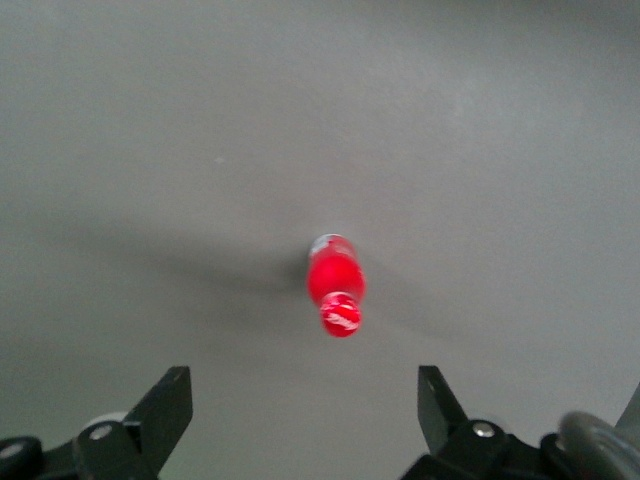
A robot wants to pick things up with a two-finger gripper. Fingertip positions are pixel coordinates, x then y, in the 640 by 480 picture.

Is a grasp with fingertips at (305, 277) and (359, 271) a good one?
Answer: No

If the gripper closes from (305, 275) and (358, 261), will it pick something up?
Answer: No

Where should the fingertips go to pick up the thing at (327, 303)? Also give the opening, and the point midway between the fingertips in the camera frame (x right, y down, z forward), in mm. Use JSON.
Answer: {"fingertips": [[306, 311], [370, 299]], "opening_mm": 48, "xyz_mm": [10, 48, 288]}

